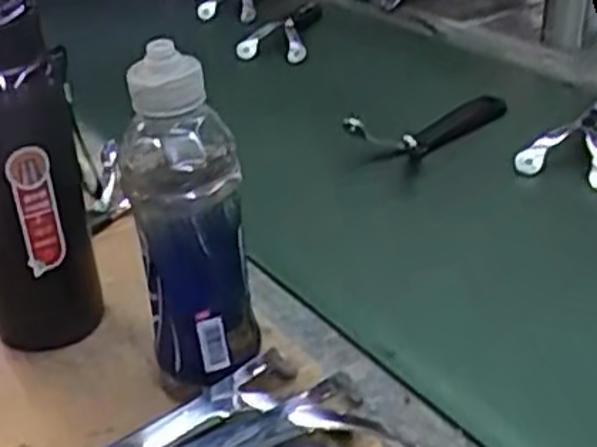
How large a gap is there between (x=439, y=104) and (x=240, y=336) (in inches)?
19.45

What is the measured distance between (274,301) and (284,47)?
0.551 m

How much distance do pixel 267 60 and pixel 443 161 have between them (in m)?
0.358

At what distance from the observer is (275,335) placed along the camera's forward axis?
0.625 metres

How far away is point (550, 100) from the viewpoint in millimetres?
970

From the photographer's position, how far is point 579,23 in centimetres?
115.8

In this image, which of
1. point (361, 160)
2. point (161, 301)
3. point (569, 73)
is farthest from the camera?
point (569, 73)

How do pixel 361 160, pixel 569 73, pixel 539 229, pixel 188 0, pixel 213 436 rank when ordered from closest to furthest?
pixel 213 436
pixel 539 229
pixel 361 160
pixel 569 73
pixel 188 0

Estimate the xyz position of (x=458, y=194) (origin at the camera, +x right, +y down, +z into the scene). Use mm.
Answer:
(148, -27, 805)

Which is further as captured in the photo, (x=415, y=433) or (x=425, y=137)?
(x=425, y=137)

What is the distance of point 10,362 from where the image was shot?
23.96 inches

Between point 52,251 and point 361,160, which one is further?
point 361,160

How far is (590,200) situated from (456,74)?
0.324m

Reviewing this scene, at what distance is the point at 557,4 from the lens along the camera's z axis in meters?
1.156

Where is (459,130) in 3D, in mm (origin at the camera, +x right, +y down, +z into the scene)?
(169, -98, 913)

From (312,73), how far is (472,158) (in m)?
0.301

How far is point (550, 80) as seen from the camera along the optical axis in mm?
1029

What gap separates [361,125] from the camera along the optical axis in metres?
0.852

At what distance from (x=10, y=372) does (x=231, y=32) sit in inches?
28.74

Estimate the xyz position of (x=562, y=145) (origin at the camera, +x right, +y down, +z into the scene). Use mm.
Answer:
(252, -74, 832)

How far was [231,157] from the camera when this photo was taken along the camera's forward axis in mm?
495

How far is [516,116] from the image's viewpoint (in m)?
0.937

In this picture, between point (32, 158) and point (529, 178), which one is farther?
point (529, 178)
